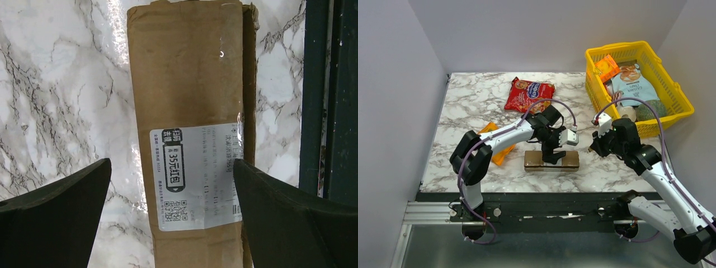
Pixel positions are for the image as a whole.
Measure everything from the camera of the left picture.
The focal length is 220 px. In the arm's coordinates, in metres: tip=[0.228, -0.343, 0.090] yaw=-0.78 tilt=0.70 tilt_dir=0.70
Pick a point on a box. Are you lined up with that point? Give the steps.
Box: pixel (190, 100)
Going straight down, the gripper lands at: (171, 164)
Offset right in the picture ≈ 0.012 m
Offset up in the picture ≈ 0.043 m
Picture right, in the arm's axes = (cos(yaw), sin(yaw)) = (cos(-0.78), sin(-0.78)) = (0.711, -0.703)
Picture up, in the arm's axes = (-sin(yaw), cos(yaw)) = (0.703, 0.711)
Move = offset right * picture right + offset up * picture up = 0.012 * (0.711, -0.703) + 0.043 * (0.703, 0.711) = (0.039, 0.022) m
Goal = tip + move = (0.228, -0.343) + (0.039, 0.022) = (0.267, -0.321) m
Length of the move = sqrt(0.039^2 + 0.022^2) = 0.045 m
Lined up (within 0.02 m)? 0.045 >= 0.02, so no
